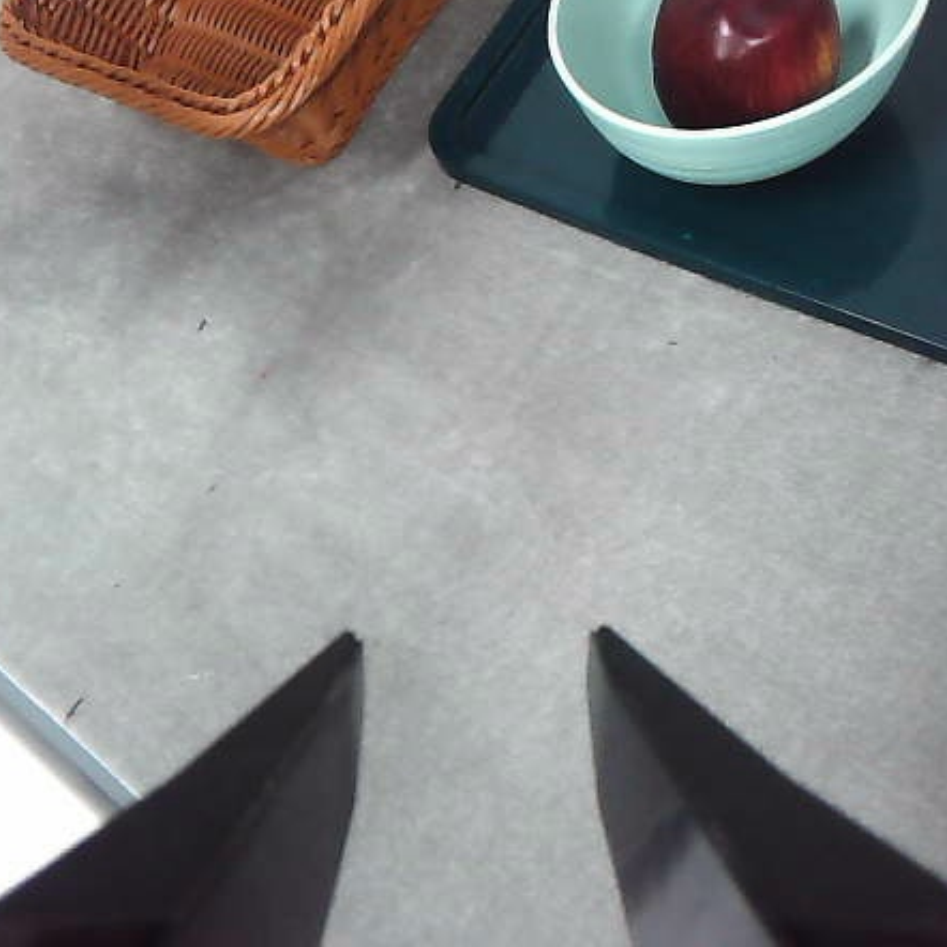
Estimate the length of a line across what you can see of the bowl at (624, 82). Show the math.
Actual size ≈ 11.0 cm
Opposite edges: (549, 52), (909, 52)
Size in pixels = 909 - 549 = 360 px
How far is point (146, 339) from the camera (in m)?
0.415
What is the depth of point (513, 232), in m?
0.375
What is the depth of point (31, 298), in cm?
44.9
